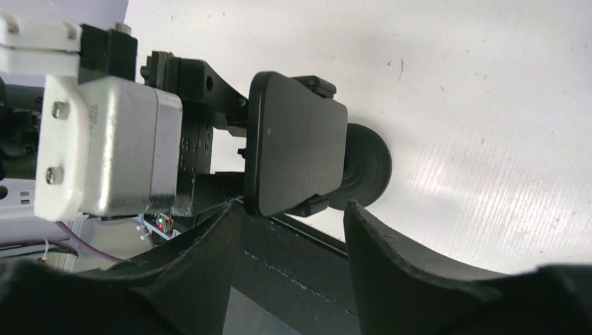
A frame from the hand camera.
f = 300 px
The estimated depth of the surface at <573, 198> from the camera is 28.0 cm.
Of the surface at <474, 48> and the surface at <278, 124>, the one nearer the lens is the surface at <278, 124>.
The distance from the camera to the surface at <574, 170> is 28.0 cm.
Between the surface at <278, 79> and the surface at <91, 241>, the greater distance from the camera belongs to the surface at <91, 241>.
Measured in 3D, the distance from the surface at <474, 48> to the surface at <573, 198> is 18.1 cm.
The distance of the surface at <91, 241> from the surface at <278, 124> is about 74.5 cm.
